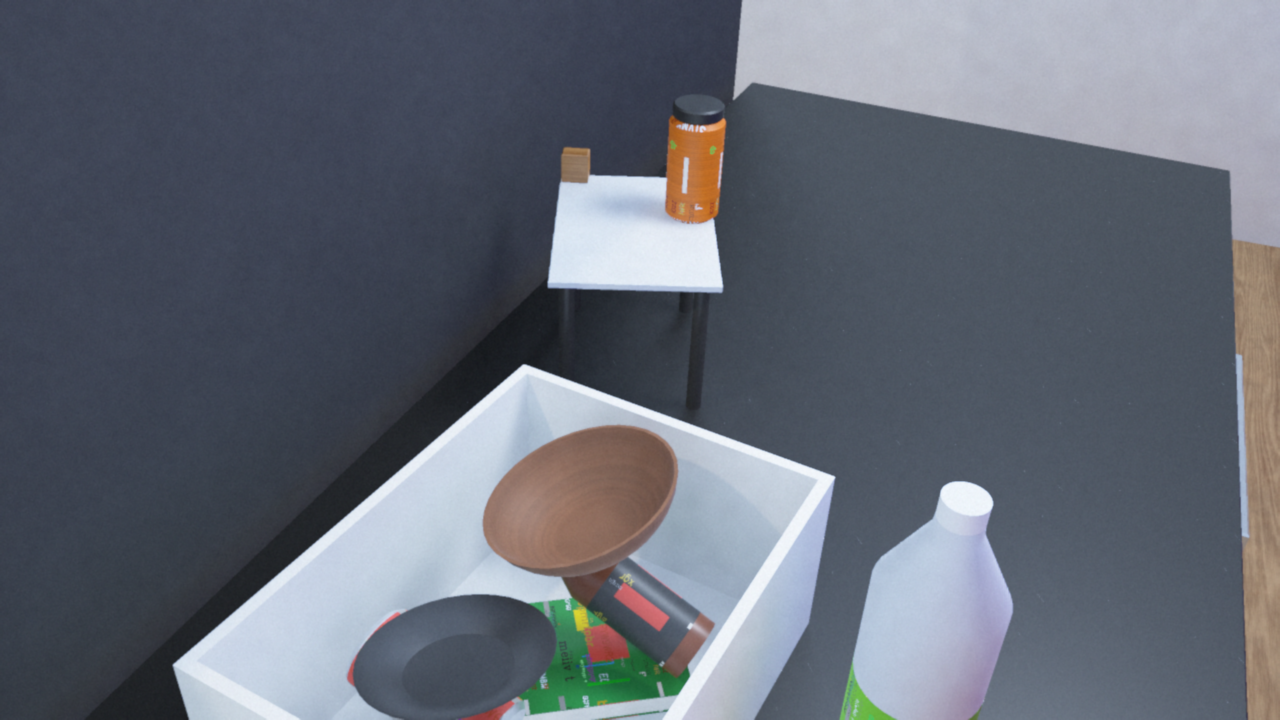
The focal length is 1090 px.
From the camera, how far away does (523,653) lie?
29.98 inches

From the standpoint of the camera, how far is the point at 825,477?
87.6cm

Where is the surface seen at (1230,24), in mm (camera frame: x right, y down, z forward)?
(1781, -1012, 3288)

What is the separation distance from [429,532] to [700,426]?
0.385 m

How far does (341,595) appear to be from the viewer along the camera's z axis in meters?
0.826

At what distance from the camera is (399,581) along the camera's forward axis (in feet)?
2.934

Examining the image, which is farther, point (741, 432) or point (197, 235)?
point (741, 432)

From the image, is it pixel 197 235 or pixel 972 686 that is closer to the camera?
pixel 972 686

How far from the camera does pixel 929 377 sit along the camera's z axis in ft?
4.261

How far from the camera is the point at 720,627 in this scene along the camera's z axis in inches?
37.80

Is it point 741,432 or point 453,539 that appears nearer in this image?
point 453,539

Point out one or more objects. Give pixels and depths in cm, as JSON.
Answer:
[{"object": "plate", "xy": [454, 657], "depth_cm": 77.0}, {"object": "block", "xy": [575, 165], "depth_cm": 129.2}]

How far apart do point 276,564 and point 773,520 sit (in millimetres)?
460

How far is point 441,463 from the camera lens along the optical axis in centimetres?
89.6

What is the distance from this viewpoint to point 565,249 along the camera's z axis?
1169 mm

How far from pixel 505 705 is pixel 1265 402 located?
2.698 m

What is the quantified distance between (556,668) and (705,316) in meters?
0.424

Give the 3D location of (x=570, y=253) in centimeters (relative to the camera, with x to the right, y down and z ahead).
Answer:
(-7.4, -11.4, 116.2)
